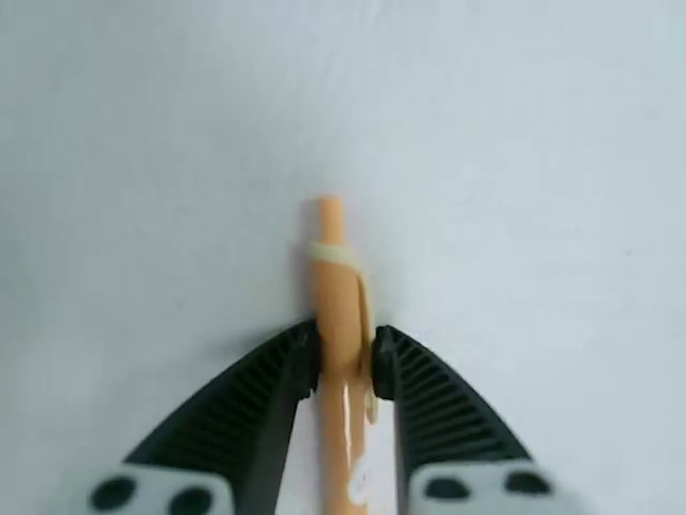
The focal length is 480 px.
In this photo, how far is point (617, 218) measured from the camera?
0.525 feet

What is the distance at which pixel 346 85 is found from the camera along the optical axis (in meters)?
0.13

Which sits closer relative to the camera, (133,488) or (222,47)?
(133,488)

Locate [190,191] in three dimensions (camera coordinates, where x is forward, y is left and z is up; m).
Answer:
(0.128, 0.044, 0.018)

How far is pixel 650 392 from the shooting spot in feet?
0.60

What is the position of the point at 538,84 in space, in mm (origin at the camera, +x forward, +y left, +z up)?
(141, -53, 50)

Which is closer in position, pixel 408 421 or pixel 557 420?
pixel 408 421

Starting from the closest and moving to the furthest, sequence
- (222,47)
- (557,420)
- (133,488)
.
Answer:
(133,488) → (222,47) → (557,420)

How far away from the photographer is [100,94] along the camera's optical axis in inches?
4.64

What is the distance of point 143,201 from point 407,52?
0.262ft

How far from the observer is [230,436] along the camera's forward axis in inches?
3.52

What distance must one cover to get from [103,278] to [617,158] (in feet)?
0.52

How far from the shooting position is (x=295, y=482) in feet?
0.53

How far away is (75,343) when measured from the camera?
135 millimetres

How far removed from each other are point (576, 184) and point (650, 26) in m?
0.05

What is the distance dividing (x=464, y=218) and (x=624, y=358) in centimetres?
8.4

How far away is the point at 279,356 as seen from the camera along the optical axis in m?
0.12
